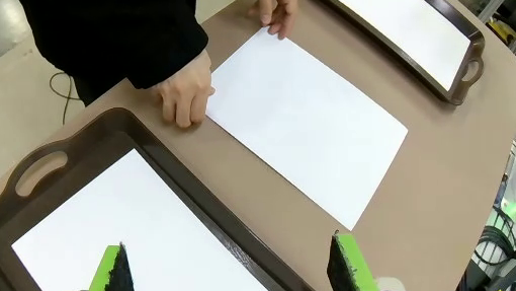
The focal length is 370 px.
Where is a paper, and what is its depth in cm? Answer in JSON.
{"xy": [324, 135], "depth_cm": 52.7}
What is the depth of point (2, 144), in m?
1.399
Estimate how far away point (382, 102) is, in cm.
56.5
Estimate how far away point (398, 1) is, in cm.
67.9
